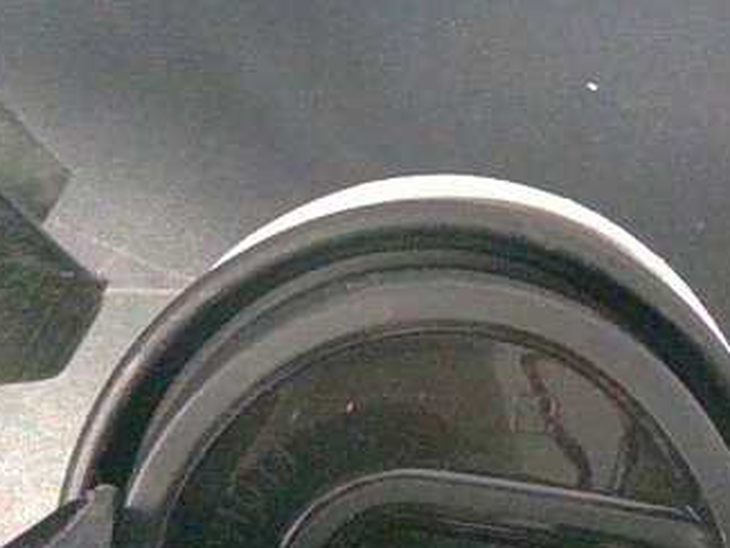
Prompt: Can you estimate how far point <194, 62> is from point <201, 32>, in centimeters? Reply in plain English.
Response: They're about 0.8 centimetres apart.

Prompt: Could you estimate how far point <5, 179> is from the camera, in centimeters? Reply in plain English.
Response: 15.0 centimetres or so.

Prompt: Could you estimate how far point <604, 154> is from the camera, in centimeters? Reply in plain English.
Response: Its depth is about 23.2 centimetres.

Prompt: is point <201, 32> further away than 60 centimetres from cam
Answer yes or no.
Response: no

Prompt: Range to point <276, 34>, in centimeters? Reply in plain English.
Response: It's roughly 23.8 centimetres from the lens.

